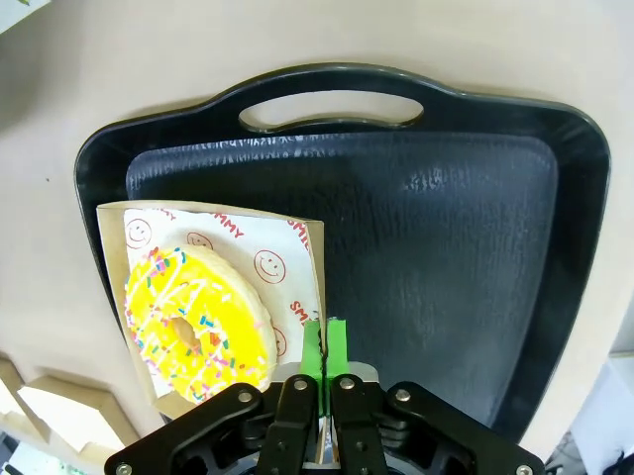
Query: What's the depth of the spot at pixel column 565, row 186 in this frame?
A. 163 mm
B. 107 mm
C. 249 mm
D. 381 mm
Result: A.
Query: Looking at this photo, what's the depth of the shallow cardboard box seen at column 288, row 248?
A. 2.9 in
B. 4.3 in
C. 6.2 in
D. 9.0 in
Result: C.
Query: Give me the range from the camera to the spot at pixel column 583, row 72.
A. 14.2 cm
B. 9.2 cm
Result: A.
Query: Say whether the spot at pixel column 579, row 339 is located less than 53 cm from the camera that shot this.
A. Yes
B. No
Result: A.
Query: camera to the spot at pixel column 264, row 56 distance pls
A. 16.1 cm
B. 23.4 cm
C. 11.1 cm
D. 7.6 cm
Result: A.
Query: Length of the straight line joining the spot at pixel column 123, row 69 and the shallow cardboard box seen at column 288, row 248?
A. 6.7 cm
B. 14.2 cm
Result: B.
